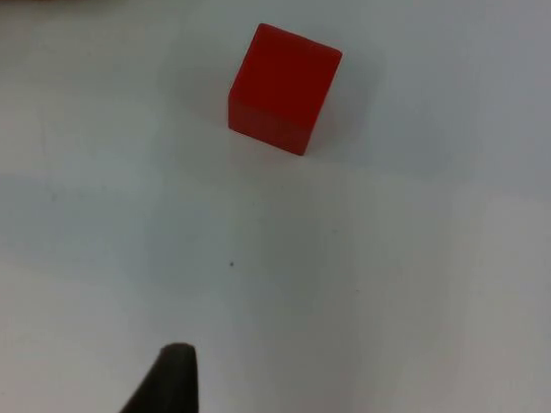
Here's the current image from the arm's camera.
Question: 0.02 metres wide hole, the red cube pass or not
Answer: No

